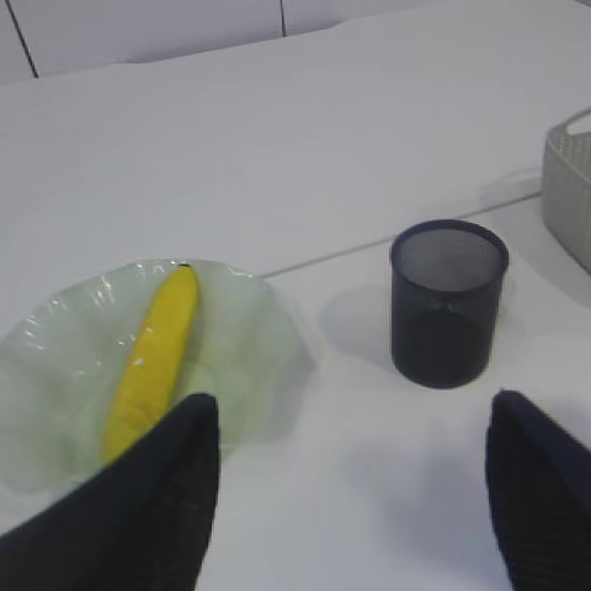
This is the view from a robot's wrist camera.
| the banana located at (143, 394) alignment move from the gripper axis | 0.141 m left; 0.154 m down |
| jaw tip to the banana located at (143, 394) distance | 0.333 m |
